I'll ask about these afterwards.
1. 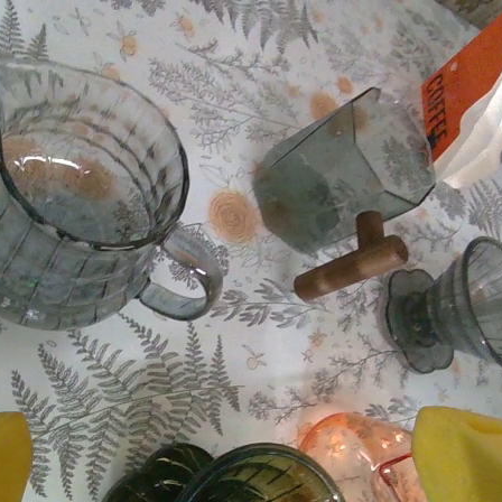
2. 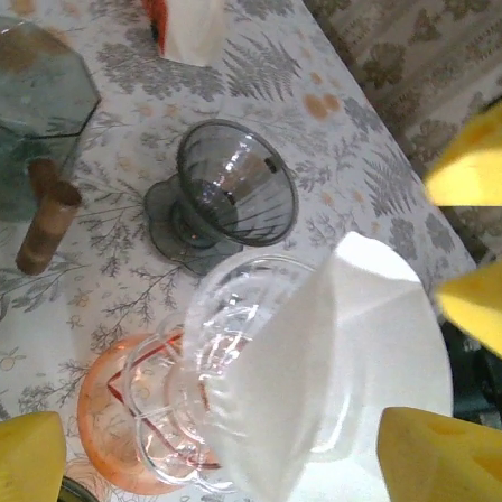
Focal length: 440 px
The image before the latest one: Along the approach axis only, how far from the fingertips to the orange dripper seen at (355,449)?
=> 0.159 m.
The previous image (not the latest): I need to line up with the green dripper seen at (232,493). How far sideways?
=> 0.007 m to the right.
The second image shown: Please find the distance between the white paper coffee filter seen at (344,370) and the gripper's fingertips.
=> 0.123 m.
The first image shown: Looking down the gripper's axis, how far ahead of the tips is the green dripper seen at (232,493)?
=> 0.076 m.
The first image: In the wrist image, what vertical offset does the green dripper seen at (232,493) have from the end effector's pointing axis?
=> 0.122 m down.
